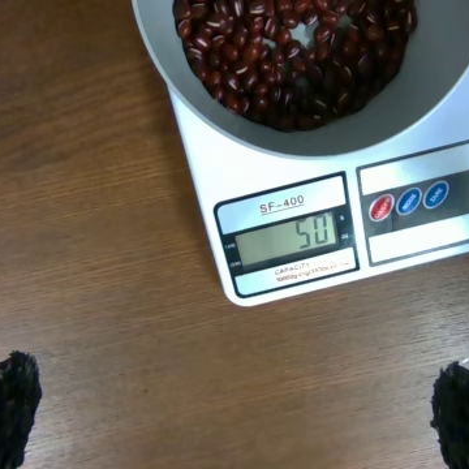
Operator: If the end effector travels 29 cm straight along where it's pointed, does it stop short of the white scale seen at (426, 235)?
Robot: No.
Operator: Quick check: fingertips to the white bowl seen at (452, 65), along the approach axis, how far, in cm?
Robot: 9.1 cm forward.
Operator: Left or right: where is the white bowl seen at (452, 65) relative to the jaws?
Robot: The answer is right.
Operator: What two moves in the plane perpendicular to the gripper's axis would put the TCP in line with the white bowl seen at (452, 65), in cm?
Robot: The in-plane displacement from the gripper axis to the white bowl seen at (452, 65) amounts to 7.5 cm right and 6.0 cm up.
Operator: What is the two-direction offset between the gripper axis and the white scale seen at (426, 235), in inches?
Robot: Move the gripper 3.8 in right and 1.1 in down.
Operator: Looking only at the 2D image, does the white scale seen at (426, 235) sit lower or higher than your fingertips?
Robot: The white scale seen at (426, 235) is higher in the 2D image.
